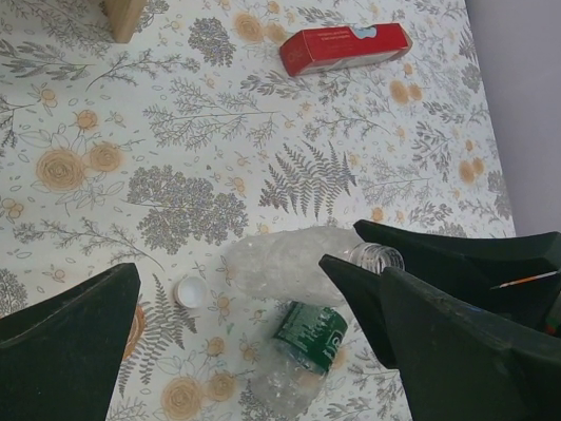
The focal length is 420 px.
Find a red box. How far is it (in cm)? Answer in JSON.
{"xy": [317, 50], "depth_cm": 49.3}
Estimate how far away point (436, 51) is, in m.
0.704
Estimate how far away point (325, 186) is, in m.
0.522
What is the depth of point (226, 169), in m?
0.454
